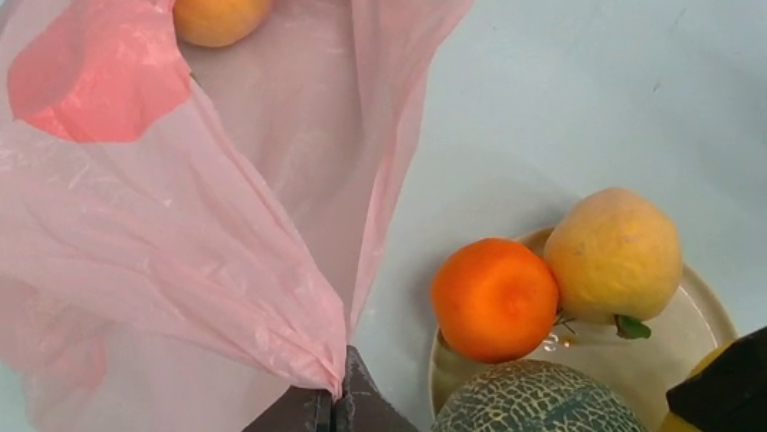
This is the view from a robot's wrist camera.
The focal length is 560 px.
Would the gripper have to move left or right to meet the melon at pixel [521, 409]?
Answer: Right
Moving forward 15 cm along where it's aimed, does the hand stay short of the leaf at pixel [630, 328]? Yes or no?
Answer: No
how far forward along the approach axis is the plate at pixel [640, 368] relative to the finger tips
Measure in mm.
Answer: About 107 mm
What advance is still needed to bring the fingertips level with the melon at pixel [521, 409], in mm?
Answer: About 38 mm
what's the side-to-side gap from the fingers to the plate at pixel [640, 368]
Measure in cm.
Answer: Right: 20.1 cm
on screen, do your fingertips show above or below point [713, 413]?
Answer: Above
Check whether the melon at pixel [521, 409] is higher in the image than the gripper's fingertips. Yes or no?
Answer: No
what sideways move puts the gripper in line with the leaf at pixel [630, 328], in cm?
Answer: Right: 17.1 cm
